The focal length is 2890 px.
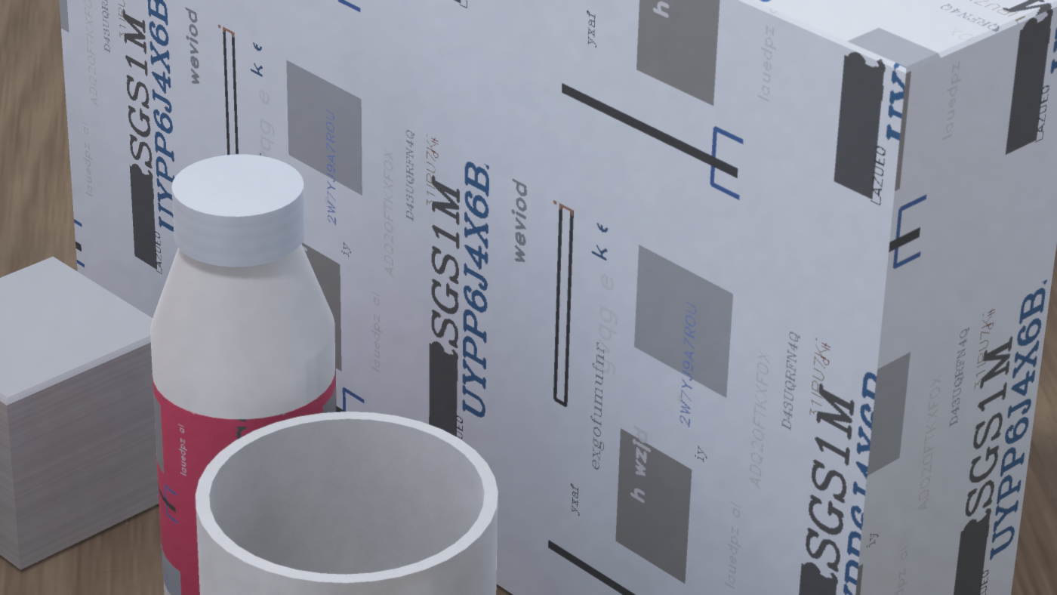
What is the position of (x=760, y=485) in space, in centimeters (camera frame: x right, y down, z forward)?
(5.2, 4.2, 64.4)

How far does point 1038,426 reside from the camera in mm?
807

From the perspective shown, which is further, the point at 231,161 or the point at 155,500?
the point at 155,500

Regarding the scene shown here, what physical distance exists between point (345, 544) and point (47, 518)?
9.8 centimetres

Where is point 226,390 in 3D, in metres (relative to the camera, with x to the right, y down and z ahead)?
(-0.069, 0.021, 0.662)

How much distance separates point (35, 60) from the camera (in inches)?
39.13

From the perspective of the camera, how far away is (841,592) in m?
0.636

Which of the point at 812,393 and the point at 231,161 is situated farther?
the point at 231,161

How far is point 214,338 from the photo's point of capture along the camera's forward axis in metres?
0.659

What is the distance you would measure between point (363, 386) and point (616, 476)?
0.094m

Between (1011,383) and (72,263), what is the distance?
33.7 centimetres

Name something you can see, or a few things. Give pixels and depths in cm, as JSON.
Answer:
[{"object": "cube", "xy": [71, 411], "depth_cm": 72.8}]

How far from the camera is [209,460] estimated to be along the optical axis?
2.208ft

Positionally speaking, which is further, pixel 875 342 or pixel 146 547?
pixel 146 547

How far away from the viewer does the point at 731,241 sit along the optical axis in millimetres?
624

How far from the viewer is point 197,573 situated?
0.692 meters

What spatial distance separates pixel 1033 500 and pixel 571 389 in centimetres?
15.9

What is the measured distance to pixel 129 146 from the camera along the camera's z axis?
79.5 centimetres
